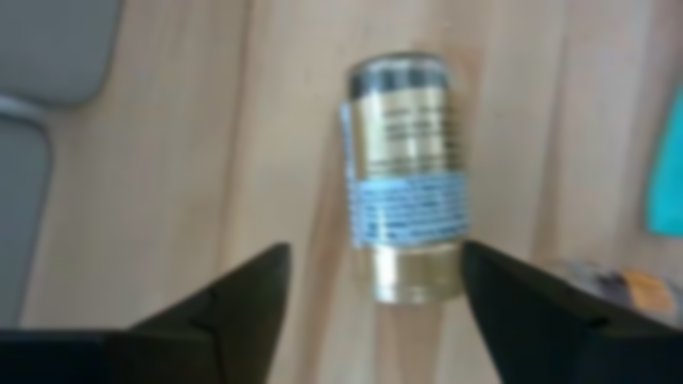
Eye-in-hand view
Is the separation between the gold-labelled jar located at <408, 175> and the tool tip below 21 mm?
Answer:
Nope
